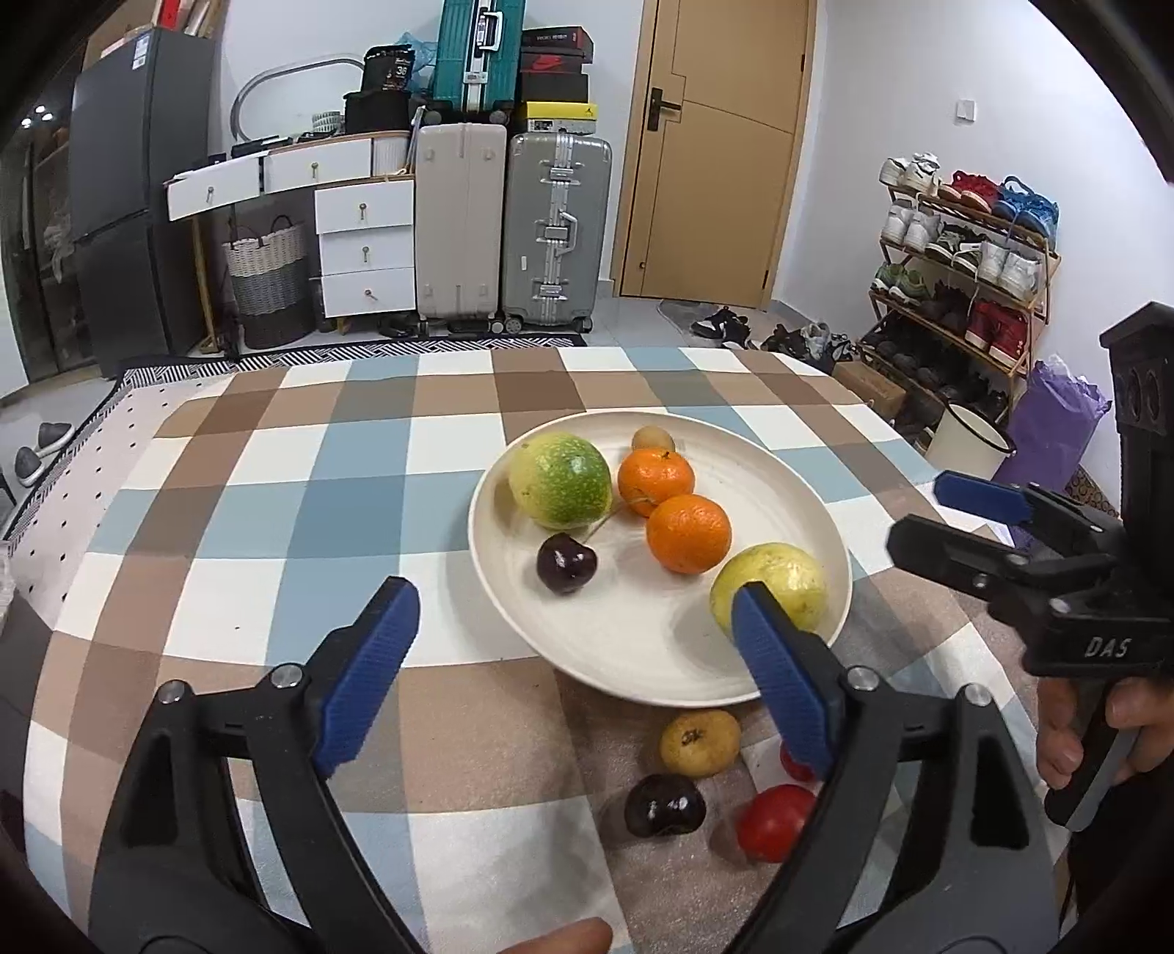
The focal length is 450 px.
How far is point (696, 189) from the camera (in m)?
1.90
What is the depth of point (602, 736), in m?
0.15
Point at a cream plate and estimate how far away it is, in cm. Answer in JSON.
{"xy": [771, 470], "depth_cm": 27.1}
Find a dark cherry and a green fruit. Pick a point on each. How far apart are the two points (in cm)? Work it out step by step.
Dark cherry: at (665, 806), depth: about 11.5 cm
Green fruit: at (562, 481), depth: about 21.1 cm
Gap across the image: about 11.0 cm
Depth gap = 21.1 - 11.5 = 9.6 cm
Straight-line distance = sqrt(gap across the image^2 + depth gap^2) = sqrt(11.0^2 + 9.6^2) = 14.6 cm
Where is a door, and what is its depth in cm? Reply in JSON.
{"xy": [712, 147], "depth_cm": 177.1}
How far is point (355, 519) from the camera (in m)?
0.23
